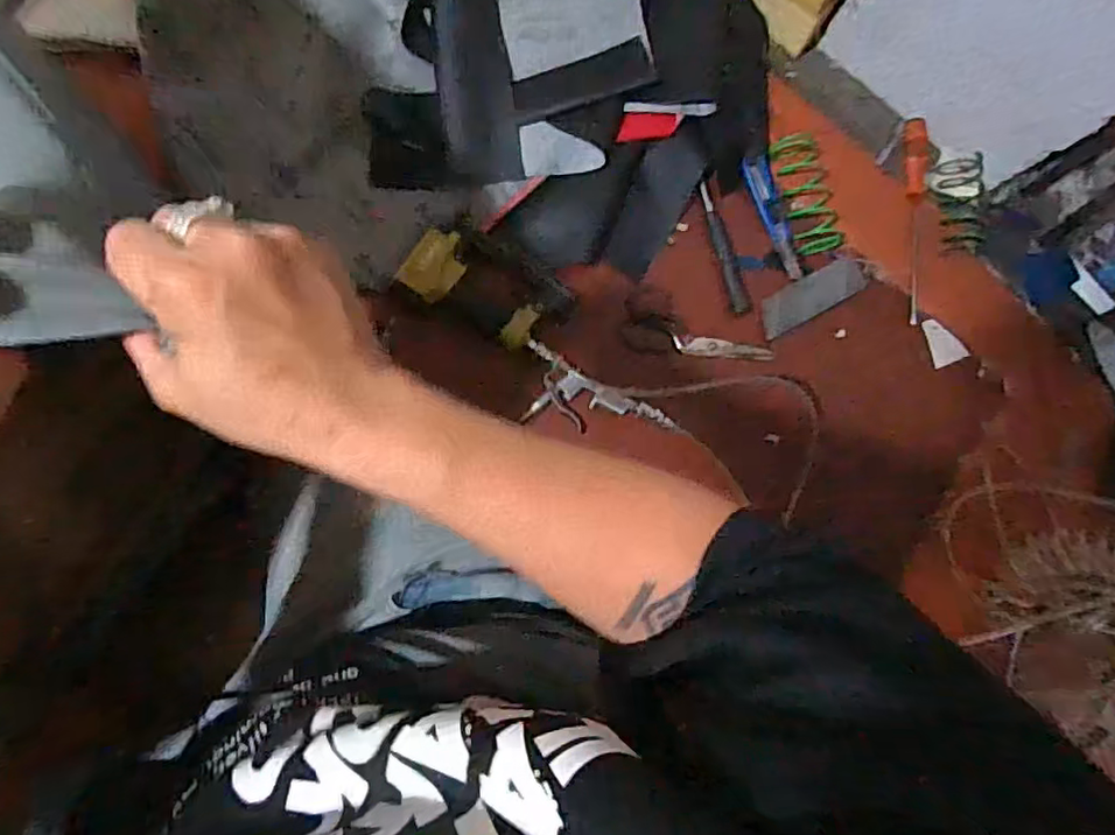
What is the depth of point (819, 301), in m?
0.875
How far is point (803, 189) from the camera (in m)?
0.834
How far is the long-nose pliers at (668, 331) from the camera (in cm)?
86.1
